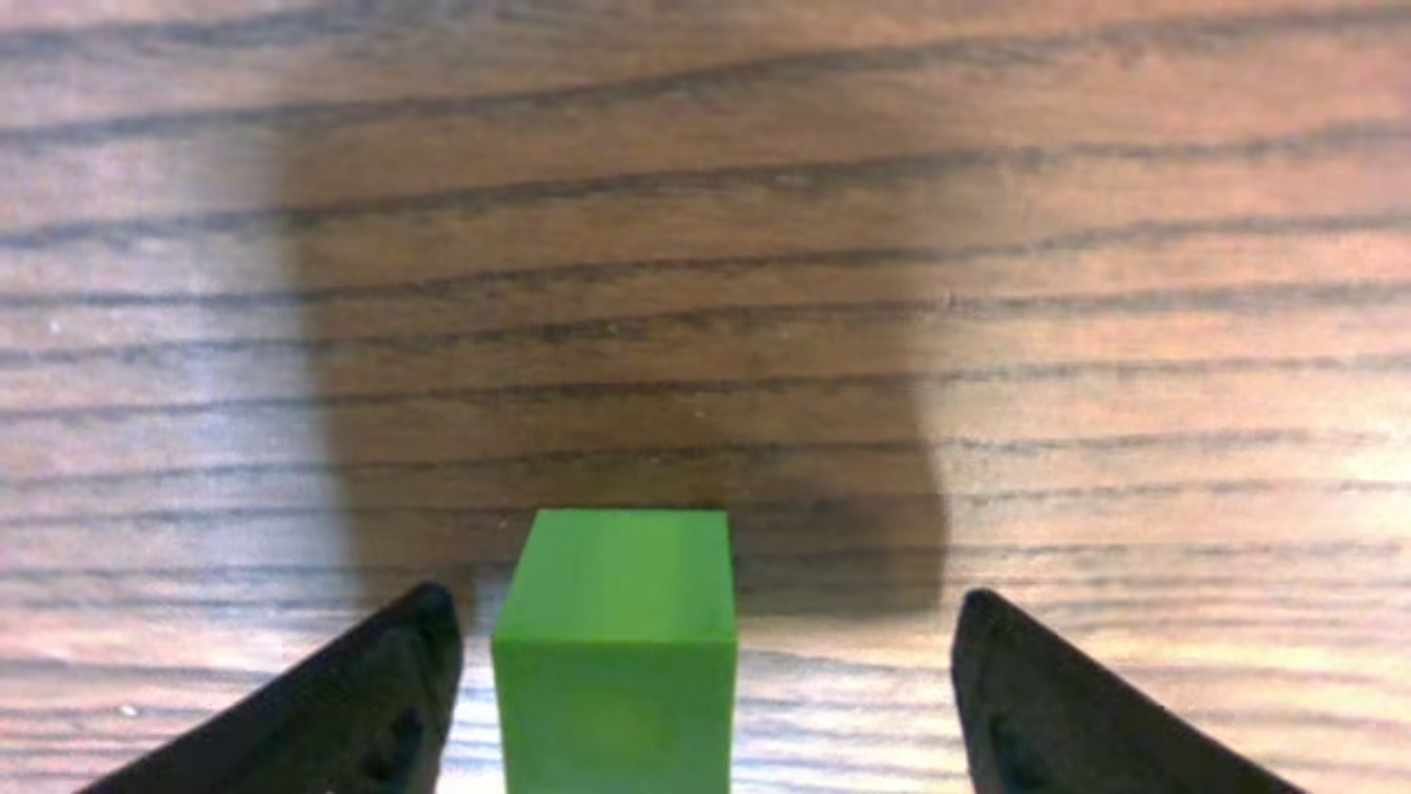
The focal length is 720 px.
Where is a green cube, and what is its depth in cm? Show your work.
Position in the image: (614, 651)
Edge pixels: (492, 651), (737, 651)
Apparent size = 737 - 492 = 245 px
True size ≈ 2.6 cm
Depth = focal length · true size / apparent size = 720 · 2.6 / 245 = 7.6 cm
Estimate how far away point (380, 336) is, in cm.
9.4
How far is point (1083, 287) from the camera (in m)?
0.09
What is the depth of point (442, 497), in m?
0.10
